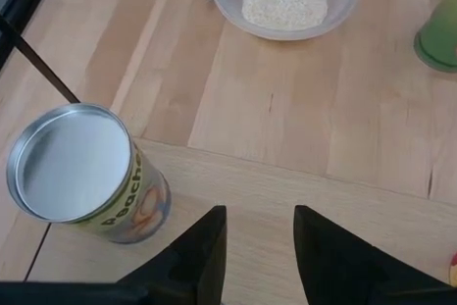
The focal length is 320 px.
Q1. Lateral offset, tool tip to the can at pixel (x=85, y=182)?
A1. 8.7 cm to the left.

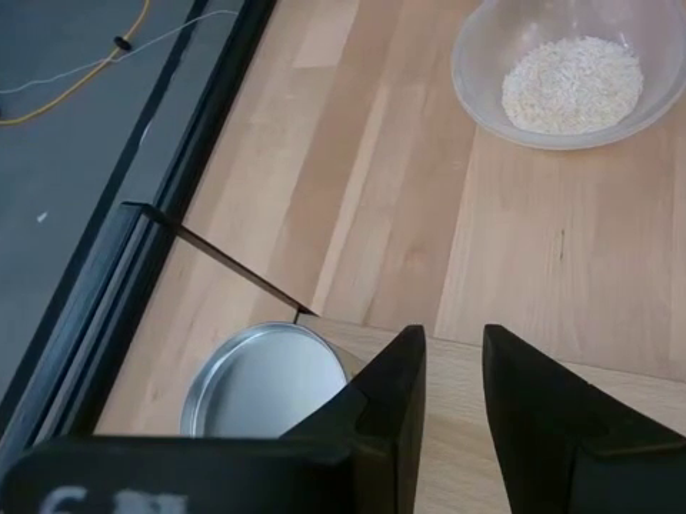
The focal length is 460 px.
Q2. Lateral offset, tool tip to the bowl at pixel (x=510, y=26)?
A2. 6.7 cm to the right.

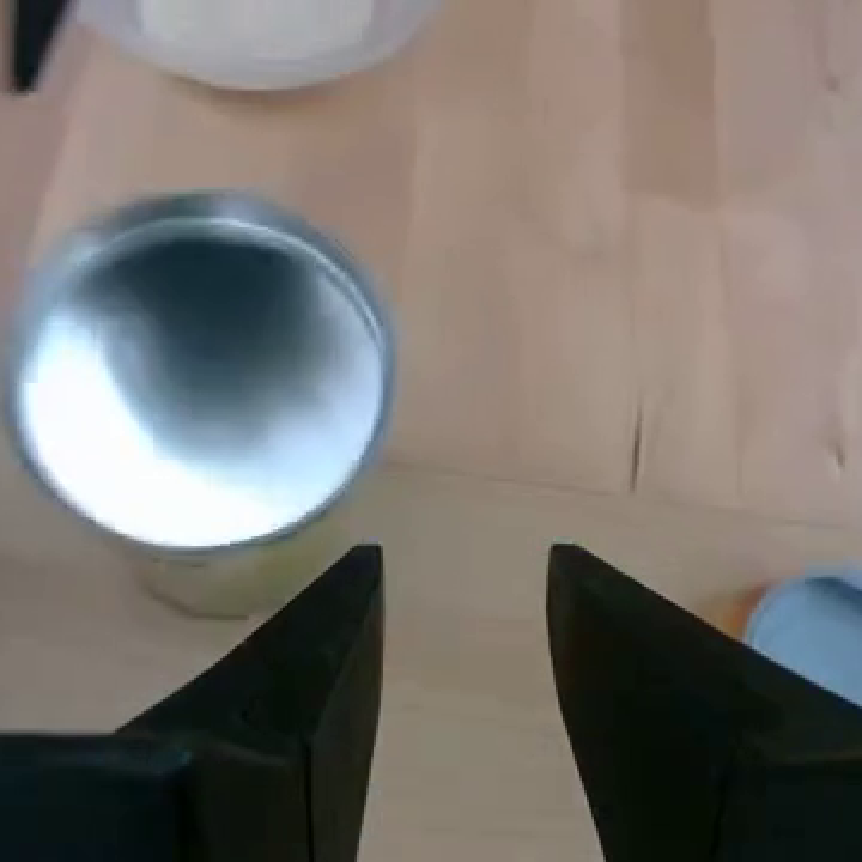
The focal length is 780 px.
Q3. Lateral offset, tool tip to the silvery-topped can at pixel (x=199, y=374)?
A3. 4.2 cm to the left.

